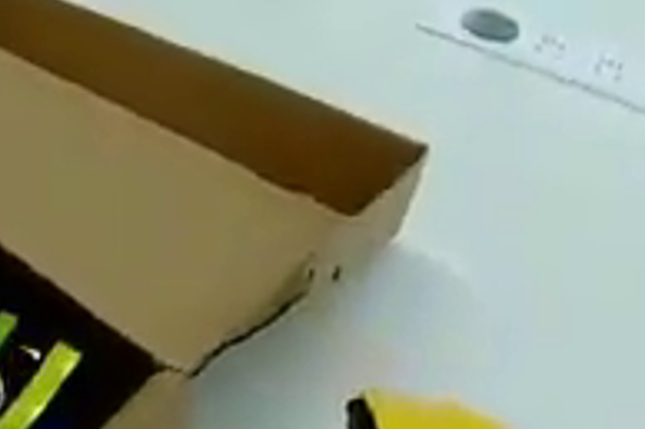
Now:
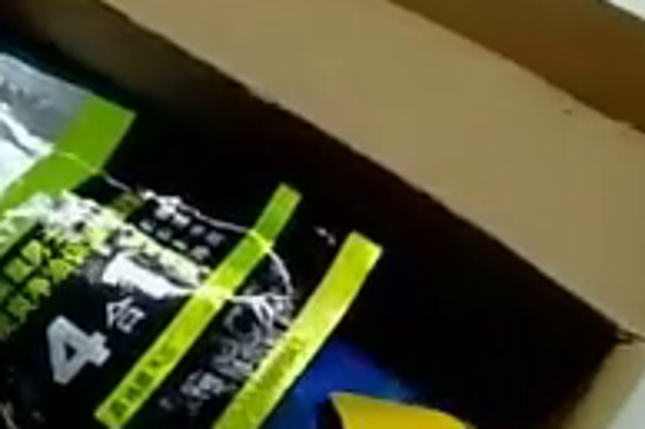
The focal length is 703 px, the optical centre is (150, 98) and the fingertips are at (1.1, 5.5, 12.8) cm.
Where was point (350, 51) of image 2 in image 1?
[38, 148]
